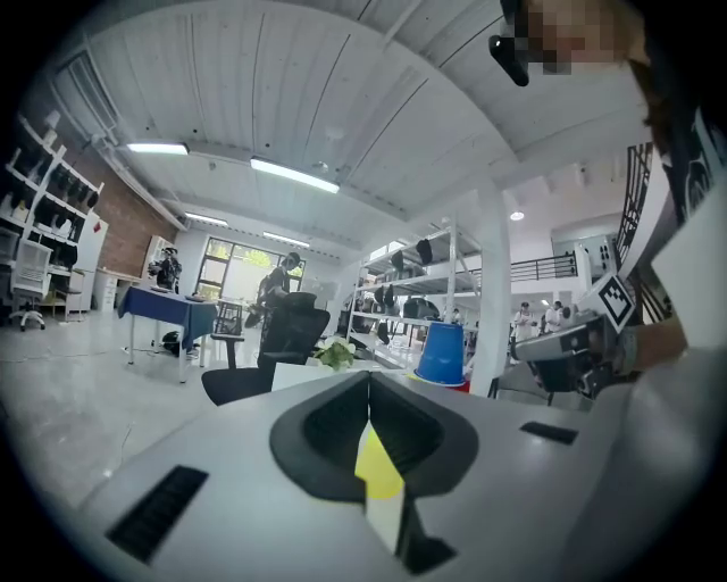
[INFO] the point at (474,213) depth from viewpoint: 8.2 feet
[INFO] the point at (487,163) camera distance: 5.1 feet
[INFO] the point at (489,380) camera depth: 4.0 feet
